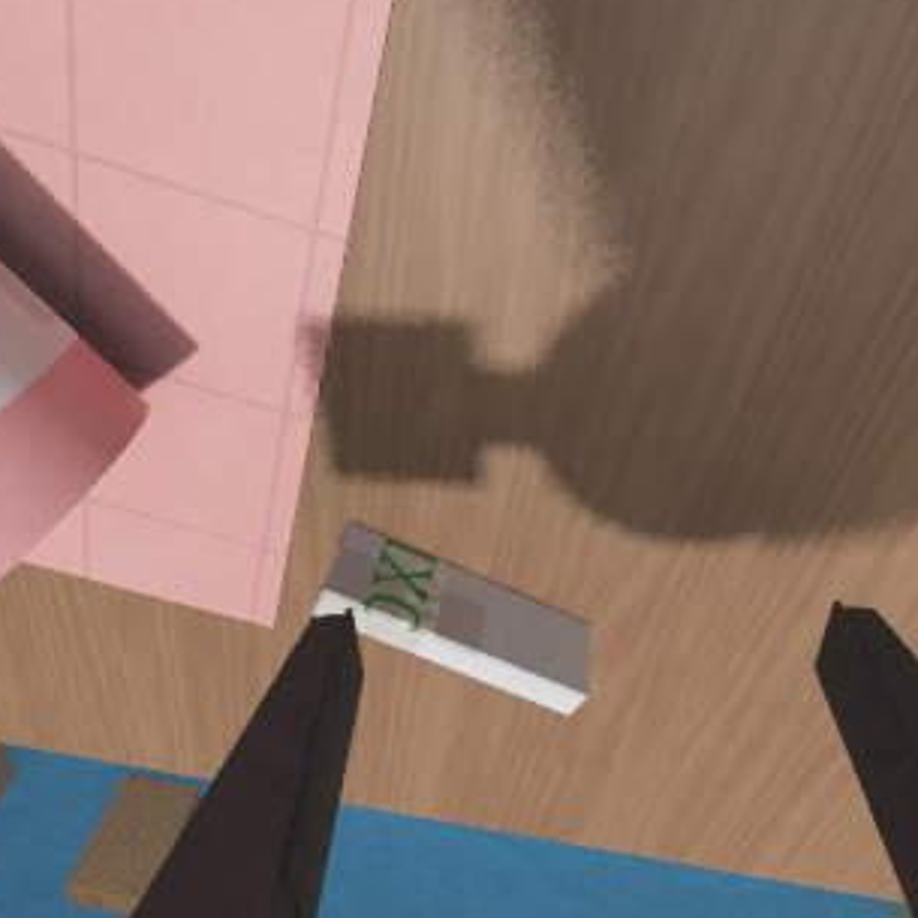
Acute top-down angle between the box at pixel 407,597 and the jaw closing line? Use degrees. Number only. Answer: 28
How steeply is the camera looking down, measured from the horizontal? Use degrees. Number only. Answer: 50
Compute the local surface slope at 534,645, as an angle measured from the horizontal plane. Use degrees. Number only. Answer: 90
